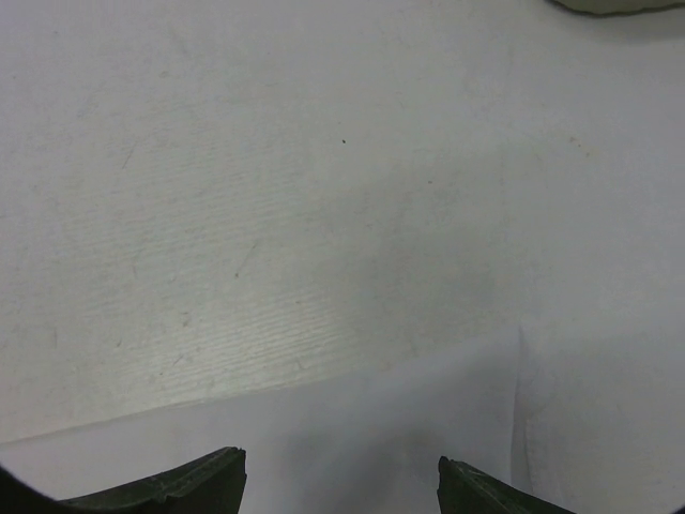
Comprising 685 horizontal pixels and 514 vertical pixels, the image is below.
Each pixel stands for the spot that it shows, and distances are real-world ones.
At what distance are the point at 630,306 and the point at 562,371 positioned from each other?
0.152 ft

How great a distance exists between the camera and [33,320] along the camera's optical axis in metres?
0.208

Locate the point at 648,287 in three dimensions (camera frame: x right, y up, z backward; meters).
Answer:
(0.149, -0.015, -0.202)

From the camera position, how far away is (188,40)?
23.0cm

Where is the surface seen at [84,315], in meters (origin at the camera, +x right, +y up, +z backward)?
(-0.128, -0.030, -0.208)

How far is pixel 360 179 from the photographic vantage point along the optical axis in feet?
0.705

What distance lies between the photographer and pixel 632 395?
0.638 ft

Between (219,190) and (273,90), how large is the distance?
2.40 inches

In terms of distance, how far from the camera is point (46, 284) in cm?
21.1

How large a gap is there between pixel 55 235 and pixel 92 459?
11.3 centimetres

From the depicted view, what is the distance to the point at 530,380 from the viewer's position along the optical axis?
7.74 inches

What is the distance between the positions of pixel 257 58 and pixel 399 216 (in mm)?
116

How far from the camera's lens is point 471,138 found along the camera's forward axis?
21.6 cm

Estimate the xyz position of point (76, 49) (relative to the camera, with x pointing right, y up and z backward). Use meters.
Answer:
(-0.146, 0.114, -0.231)

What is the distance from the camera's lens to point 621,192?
0.210 meters

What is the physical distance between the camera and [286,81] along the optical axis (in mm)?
225

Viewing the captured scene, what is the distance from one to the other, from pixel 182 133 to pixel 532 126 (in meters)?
0.183

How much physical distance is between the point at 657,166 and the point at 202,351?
0.245m
